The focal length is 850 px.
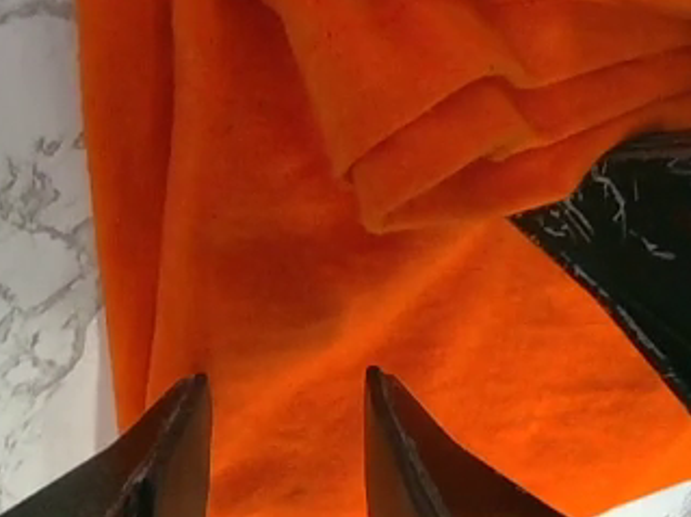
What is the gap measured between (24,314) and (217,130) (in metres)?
0.052

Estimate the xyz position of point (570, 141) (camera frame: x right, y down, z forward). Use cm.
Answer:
(3.9, -2.0, 15.1)

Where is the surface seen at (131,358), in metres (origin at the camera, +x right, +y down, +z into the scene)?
(-0.040, 0.019, 0.157)

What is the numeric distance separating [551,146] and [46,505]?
0.332ft

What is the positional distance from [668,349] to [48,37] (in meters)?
0.118

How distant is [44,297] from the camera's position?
0.153 metres

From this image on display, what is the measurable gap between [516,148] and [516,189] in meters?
0.012

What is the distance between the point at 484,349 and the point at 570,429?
38 millimetres

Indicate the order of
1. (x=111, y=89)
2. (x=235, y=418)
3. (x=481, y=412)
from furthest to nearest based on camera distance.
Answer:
(x=481, y=412)
(x=235, y=418)
(x=111, y=89)

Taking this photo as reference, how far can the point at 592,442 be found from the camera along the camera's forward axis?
8.20 inches

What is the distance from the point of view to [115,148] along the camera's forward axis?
140 millimetres

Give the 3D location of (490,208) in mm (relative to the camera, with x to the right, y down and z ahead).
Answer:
(23, -8, 140)

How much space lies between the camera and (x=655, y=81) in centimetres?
15.7

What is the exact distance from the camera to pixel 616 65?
15.3 centimetres

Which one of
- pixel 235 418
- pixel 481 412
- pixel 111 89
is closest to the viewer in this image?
pixel 111 89

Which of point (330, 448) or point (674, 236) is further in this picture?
point (330, 448)

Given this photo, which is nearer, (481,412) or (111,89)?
(111,89)

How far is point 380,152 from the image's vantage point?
0.380 feet

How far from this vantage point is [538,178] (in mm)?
146

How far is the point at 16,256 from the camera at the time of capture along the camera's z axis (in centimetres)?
14.8

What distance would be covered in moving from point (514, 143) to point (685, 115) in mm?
52

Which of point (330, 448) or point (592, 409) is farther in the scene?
point (592, 409)

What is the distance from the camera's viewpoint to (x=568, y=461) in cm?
20.8
